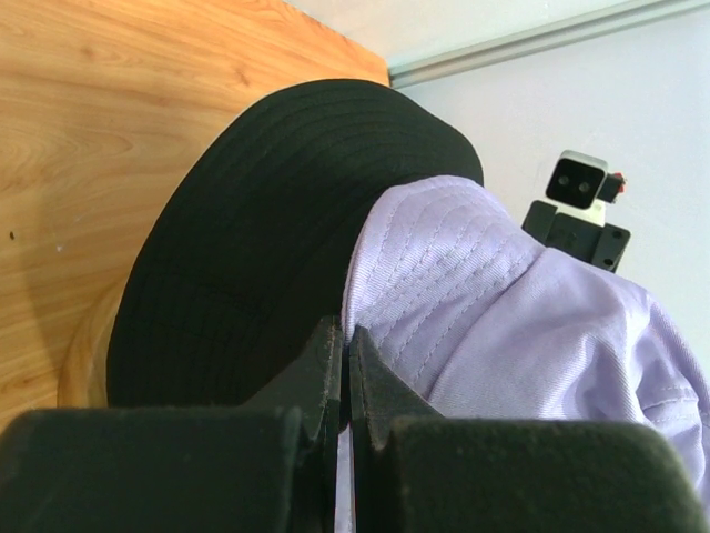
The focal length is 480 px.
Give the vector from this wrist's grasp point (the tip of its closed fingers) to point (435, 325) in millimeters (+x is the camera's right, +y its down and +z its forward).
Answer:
(29, -1, 4)

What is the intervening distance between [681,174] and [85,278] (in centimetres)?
77.8

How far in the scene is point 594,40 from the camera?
708 millimetres

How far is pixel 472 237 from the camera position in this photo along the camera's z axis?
0.164 m

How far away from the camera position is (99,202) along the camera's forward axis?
0.864 feet

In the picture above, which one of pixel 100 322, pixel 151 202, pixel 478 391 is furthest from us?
pixel 151 202

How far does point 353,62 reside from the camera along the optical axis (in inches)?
24.50

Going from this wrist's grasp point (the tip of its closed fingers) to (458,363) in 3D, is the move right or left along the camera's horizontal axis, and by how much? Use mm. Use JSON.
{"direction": "right", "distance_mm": 35}

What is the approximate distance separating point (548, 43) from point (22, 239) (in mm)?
739

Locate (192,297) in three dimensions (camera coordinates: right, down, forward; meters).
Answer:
(-0.052, 0.010, 0.151)

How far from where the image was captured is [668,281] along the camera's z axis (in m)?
0.733

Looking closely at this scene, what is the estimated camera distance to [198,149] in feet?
1.113

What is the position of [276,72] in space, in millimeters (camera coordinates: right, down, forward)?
(-73, -181, 447)

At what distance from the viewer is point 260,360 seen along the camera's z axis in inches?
5.99

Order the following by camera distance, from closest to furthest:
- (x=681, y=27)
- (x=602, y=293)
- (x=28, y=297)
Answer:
(x=602, y=293)
(x=28, y=297)
(x=681, y=27)

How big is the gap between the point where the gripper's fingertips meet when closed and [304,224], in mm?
40

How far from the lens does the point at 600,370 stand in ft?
0.542

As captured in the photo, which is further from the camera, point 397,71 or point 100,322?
point 397,71

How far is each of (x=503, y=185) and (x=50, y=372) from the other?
71.6 centimetres

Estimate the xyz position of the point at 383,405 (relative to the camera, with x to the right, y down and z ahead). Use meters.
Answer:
(0.005, 0.024, 0.082)

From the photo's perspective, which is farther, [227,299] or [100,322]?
[100,322]

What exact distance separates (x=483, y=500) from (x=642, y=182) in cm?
82.1

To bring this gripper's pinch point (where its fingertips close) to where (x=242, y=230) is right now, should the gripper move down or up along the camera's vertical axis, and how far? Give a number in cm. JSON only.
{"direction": "up", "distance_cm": 3.2}

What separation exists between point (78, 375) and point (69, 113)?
0.453 ft

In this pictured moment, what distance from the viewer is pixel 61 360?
0.234 metres

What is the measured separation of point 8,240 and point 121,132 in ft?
0.311

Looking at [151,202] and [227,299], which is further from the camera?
[151,202]
